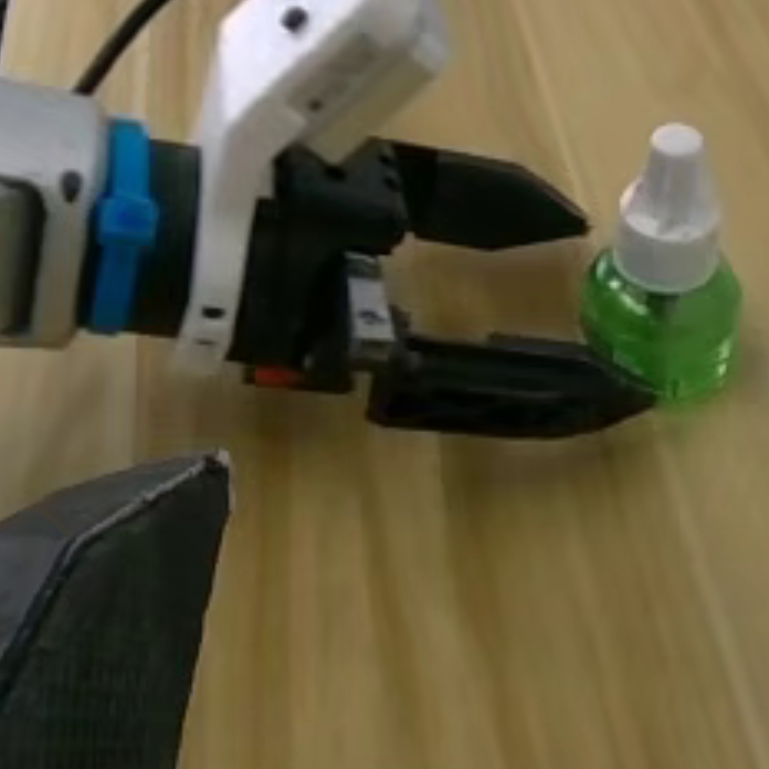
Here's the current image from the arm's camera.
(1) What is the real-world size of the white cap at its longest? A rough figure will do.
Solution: about 45 millimeters
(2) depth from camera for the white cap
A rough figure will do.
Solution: about 354 millimeters
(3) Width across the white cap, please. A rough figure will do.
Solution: about 26 millimeters
